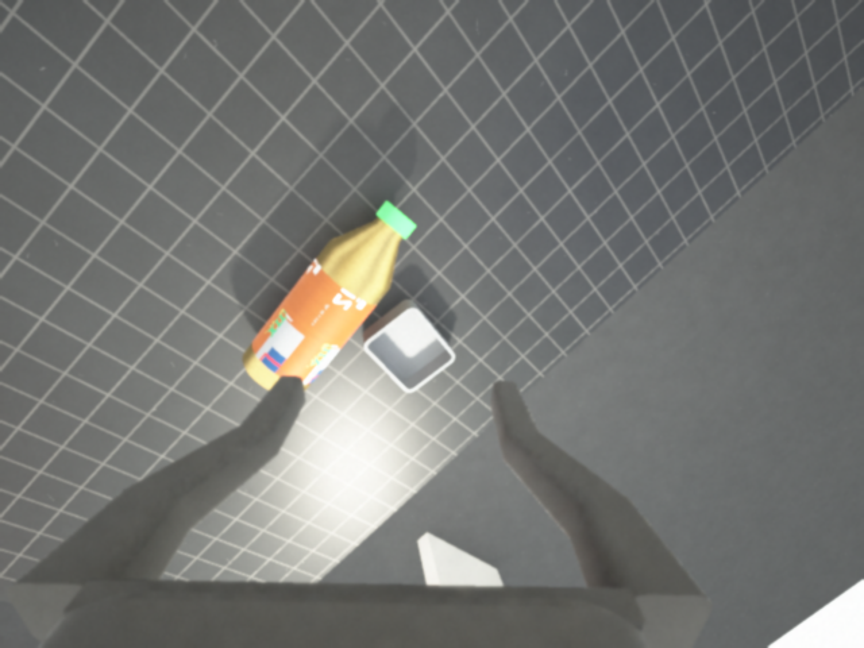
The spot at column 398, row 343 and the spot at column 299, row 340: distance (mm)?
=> 112 mm
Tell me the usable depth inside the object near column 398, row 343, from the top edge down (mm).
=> 22 mm
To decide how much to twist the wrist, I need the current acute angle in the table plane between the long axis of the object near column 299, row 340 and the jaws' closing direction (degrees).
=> 50 degrees
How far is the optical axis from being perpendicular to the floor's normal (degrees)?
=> 63 degrees
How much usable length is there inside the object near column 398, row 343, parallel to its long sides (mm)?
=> 69 mm
